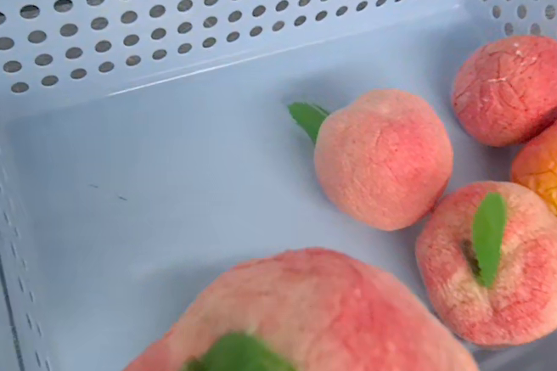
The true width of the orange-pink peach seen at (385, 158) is 6.4cm.
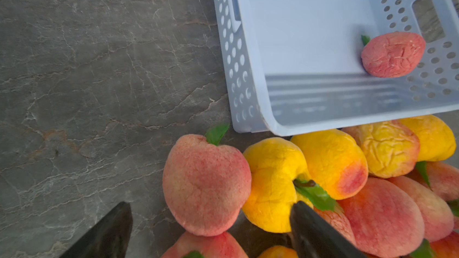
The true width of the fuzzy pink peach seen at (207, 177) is 6.2cm.
